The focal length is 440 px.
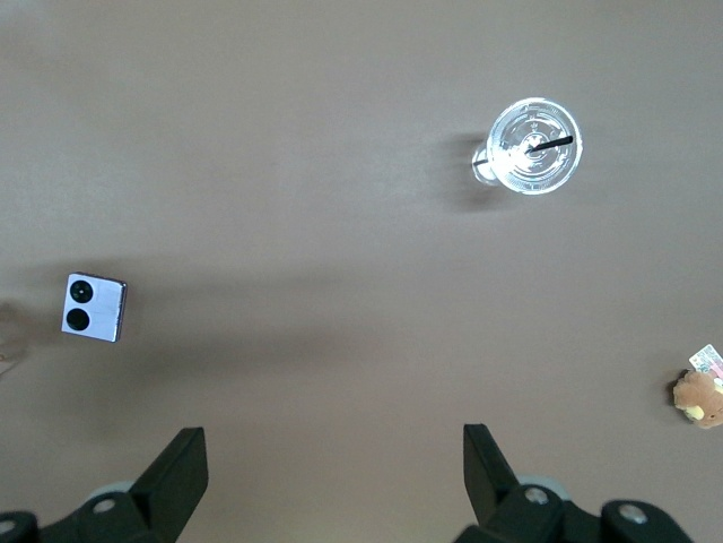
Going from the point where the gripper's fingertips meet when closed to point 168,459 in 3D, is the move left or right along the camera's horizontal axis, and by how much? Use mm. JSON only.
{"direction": "left", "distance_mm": 45}

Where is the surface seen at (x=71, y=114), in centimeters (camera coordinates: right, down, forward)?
(-39.0, -21.1, 57.7)

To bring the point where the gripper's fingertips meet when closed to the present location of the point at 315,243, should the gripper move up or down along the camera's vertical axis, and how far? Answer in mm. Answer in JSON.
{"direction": "up", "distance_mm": 100}

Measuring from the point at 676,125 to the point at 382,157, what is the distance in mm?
393

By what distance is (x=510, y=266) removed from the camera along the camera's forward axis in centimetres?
60.3

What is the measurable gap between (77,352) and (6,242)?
17.9cm

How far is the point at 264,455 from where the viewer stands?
0.642m

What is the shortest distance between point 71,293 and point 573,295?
2.269 ft

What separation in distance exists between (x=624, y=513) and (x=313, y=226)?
1.739ft

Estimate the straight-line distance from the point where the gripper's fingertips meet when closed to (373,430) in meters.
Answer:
0.502

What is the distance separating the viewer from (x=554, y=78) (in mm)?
569

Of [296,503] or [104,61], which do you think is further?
[296,503]

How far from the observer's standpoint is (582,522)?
3.98 inches

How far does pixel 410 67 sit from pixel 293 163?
7.82 inches

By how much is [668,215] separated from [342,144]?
454 mm

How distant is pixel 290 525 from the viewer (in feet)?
2.157

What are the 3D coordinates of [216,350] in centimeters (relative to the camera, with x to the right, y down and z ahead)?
(-21.1, 10.9, 62.1)

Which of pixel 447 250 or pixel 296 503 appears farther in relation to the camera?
pixel 296 503

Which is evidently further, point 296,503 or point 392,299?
point 296,503

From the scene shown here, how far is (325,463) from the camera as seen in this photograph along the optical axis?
64.3cm

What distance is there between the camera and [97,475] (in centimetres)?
64.7

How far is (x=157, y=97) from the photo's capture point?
0.574 meters

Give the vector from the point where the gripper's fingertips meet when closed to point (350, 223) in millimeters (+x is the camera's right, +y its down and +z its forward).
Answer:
(-8, -127, 432)

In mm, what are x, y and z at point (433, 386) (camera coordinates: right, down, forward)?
(99, 162, 627)

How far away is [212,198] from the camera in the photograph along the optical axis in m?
0.592
